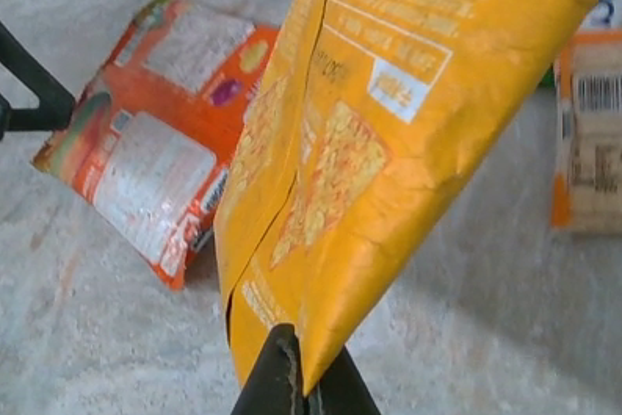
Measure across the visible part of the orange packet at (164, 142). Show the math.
Actual span ≈ 12.1 cm
Opposite edges: (109, 220), (250, 23)
Span in the image = √((250 - 109)² + (220 - 23)²) = 242 px
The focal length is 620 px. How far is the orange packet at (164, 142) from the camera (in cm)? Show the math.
Depth = focal length · actual span / span in the image = 620 · 12.1 / 242 = 31.0 cm
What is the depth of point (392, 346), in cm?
22.0
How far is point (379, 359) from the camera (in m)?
0.220
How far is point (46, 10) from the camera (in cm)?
51.5
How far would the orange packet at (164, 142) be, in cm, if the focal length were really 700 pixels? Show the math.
Depth = focal length · actual span / span in the image = 700 · 12.1 / 242 = 35.0 cm
